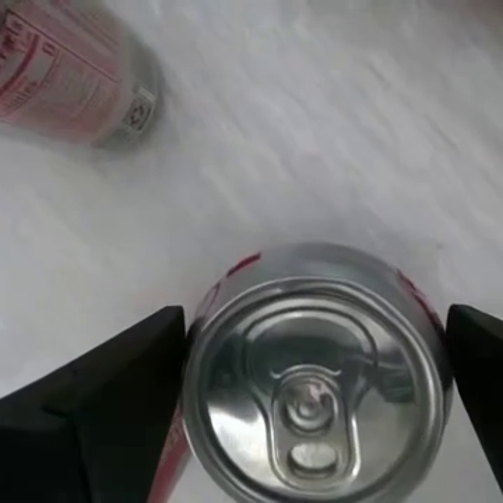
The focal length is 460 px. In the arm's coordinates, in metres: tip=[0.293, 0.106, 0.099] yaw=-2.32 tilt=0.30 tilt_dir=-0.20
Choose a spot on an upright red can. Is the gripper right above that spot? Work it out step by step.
Upright red can: pixel (313, 377)
Where the gripper would land: (319, 328)
Error right in the picture ≈ 0.000 m
Error up in the picture ≈ -0.006 m
Picture right, in the arm's axes = (cos(yaw), sin(yaw)) = (cos(-2.32), sin(-2.32)) = (-0.681, -0.732)
Picture up, in the arm's axes = (-sin(yaw), cos(yaw)) = (0.732, -0.681)
Move = error right × picture right + error up × picture up = 0.000 × (-0.681, -0.732) + (-0.006) × (0.732, -0.681) = (-0.004, 0.004) m
Target = tip + move = (0.293, 0.106) + (-0.004, 0.004) = (0.289, 0.110) m
Length of the move = √((-0.004)² + 0.004²) = 0.006 m
Lined up (within 0.02 m)? 0.006 < 0.02, so yes
